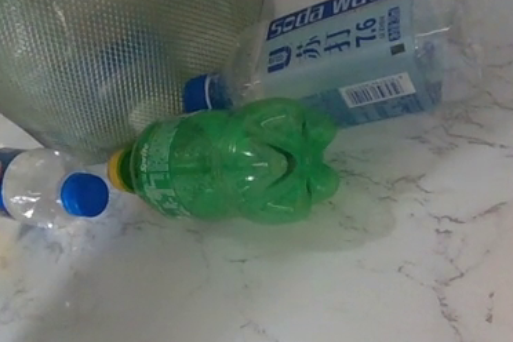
Question: Please state which is bigger in real life, the green bottle @ (248, 163) or the blue cap @ (86, 190). Format: JSON
Answer: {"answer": "green bottle"}

Question: which way does the blue cap @ (86, 190) need to move to get to the green bottle @ (248, 163)? left or right? Format: JSON
Answer: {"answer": "right"}

Question: Which horizontal direction must the blue-labelled bottle @ (386, 50) itself travel to be centred in the picture? Format: JSON
Answer: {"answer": "left"}

Question: On the screen, to get to the blue-labelled bottle @ (386, 50), which vertical direction does the green bottle @ (248, 163) need to take? Format: JSON
Answer: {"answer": "up"}

Question: Within the camera frame, is the blue cap @ (86, 190) situated up or down from the blue-labelled bottle @ (386, 50)? Format: JSON
Answer: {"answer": "down"}

Question: To get the blue cap @ (86, 190) over to the blue-labelled bottle @ (386, 50), would it have to move closer to the camera or farther from the camera? Format: JSON
Answer: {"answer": "closer"}

